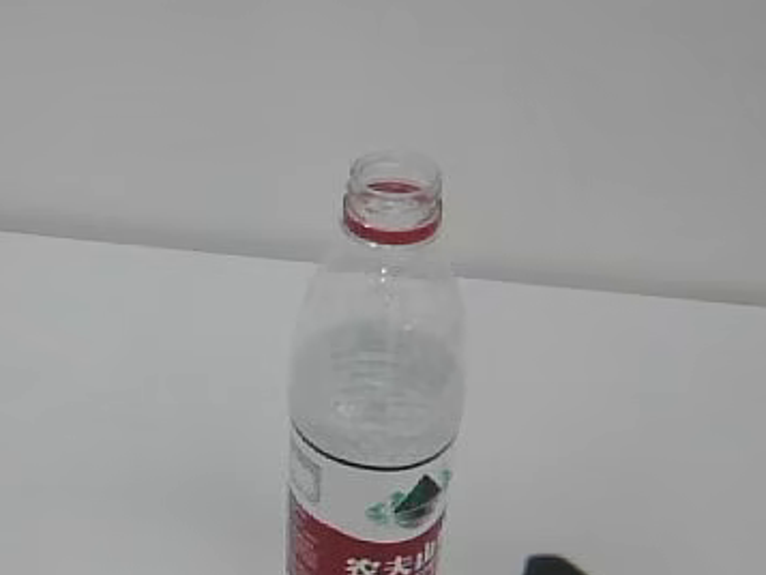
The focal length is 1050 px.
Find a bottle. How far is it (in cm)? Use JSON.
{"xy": [378, 385], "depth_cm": 35.4}
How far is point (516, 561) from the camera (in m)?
0.49
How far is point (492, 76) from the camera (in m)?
0.60
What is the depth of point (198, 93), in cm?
63.9
